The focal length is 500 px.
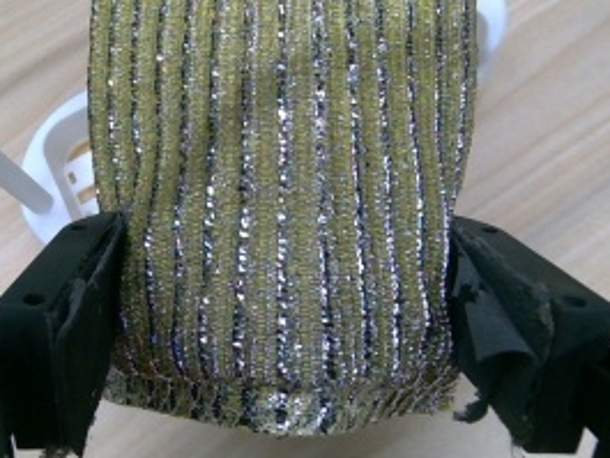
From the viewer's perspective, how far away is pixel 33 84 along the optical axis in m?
0.195

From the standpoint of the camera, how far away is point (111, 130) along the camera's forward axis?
90 mm

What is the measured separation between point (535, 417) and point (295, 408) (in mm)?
34

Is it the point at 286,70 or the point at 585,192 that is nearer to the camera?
the point at 286,70

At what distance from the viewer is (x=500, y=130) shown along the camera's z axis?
181mm

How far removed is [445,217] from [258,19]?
0.156 ft

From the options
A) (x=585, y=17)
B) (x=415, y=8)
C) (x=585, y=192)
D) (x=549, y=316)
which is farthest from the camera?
(x=585, y=17)

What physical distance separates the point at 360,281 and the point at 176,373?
0.035 meters

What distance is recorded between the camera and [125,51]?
89mm

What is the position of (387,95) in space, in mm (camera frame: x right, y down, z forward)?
(14, -23, 88)

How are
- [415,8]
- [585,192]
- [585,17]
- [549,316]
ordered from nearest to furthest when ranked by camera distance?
[549,316]
[415,8]
[585,192]
[585,17]

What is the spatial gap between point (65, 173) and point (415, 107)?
0.125 m

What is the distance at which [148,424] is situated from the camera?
0.147 m

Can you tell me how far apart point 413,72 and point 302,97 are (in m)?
0.021

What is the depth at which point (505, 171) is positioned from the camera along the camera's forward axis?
6.91 inches

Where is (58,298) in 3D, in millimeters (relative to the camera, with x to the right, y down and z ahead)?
(-34, 10, 65)

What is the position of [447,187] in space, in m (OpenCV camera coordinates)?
(0.025, -0.007, 0.093)

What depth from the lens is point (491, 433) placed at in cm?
14.6

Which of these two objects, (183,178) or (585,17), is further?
(585,17)

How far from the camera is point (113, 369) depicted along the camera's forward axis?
0.285ft

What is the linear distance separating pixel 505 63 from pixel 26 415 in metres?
0.190

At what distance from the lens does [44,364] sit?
0.062 m

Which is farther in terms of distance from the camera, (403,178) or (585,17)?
(585,17)
